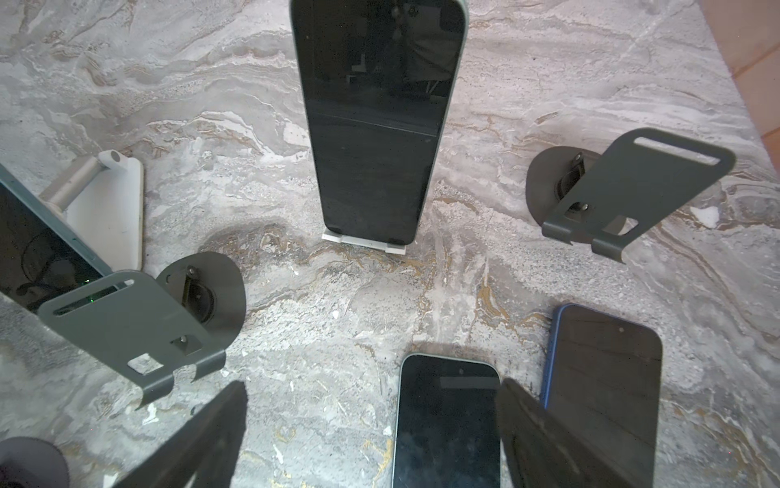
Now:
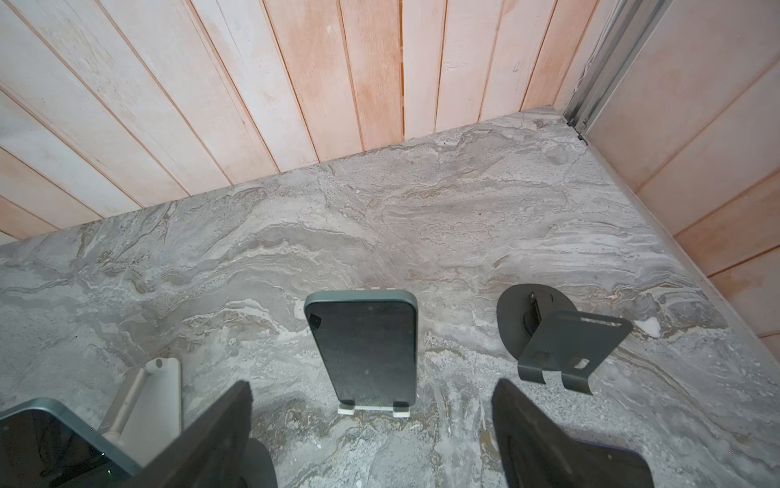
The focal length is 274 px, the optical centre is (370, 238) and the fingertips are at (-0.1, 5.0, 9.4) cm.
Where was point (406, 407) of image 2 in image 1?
[402, 245]
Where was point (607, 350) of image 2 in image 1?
[668, 210]
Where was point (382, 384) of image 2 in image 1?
[380, 215]
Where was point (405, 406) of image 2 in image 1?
[401, 244]
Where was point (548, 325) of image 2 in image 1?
[609, 159]
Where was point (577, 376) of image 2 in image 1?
[610, 244]
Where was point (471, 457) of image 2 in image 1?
[463, 309]
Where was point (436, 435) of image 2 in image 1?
[430, 282]
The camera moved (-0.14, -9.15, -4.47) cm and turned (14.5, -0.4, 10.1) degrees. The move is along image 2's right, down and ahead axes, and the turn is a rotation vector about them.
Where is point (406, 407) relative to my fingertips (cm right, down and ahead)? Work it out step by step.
Match in image 1: (402, 245)
Lens distortion: small, but non-square pixels can throw off triangulation
Depth by eye ≈ 25.0 cm
Right of the camera ≈ 3.3 cm
Down from the camera ≈ 14.5 cm
Offset = (right, down, depth) - fingertips = (3.3, 14.5, 25.0) - (-0.1, 5.0, 9.4) = (3.4, 9.5, 15.6) cm
Between the fingers? no
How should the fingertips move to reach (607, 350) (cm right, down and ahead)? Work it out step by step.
Match in image 1: (668, 210)
Lens distortion: small
Corrected for the turn = (668, 210) rotated by (-14.5, 0.4, -10.1) degrees = (663, 228)
Disparity in y = 228 - 350 = -122 px
Pixels from centre = 228 - 238 = -10 px
Depth = (focal length * move down - pixels from centre * move ahead) / disparity = (274 * (-9.15) - (-10) * (-4.47)) / (-122) = (-2507.1 - 44.7) / (-122) = -2551.8 / (-122) = 20.9 cm
Right of the camera ≈ 18.3 cm
Down from the camera ≈ 8.0 cm
Offset = (right, down, depth) - fingertips = (18.3, 8.0, 20.9) - (-0.1, 5.0, 9.4) = (18.4, 3.0, 11.5) cm
Between the fingers? no
